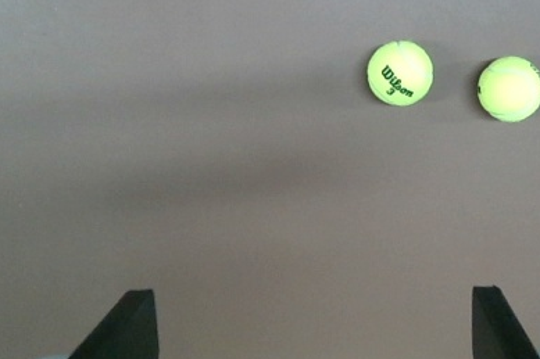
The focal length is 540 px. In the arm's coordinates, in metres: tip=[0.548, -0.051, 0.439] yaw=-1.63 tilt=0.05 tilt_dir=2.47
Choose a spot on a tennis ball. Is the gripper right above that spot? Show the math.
Tennis ball: pixel (400, 68)
Spot straight below the gripper: (348, 93)
Error right in the picture ≈ 0.053 m
Error up in the picture ≈ 0.033 m
Picture right, in the arm's axes = (cos(yaw), sin(yaw)) = (cos(-1.63), sin(-1.63)) = (-0.059, -0.998)
Picture up, in the arm's axes = (-sin(yaw), cos(yaw)) = (0.998, -0.059)
Move = error right * picture right + error up * picture up = 0.053 * (-0.059, -0.998) + 0.033 * (0.998, -0.059) = (0.030, -0.055) m
Goal = tip + move = (0.548, -0.051) + (0.030, -0.055) = (0.578, -0.106) m
Distance to move = sqrt(0.030^2 + (-0.055)^2) = 0.063 m
Lined up (within 0.02 m)? 0.063 >= 0.02, so no
